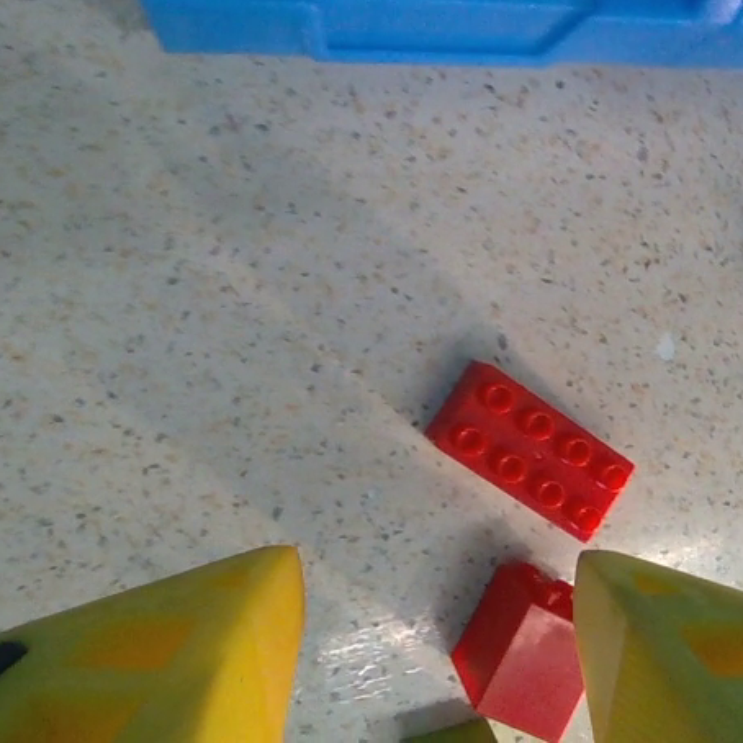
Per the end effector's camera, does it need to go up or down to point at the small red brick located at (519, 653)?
Looks like down.
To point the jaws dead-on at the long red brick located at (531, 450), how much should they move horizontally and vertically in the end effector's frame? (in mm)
It's 30 mm to the right and 50 mm down.
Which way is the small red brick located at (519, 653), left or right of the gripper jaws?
Right for the small red brick located at (519, 653).
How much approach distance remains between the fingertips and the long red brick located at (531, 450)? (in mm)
101 mm more.
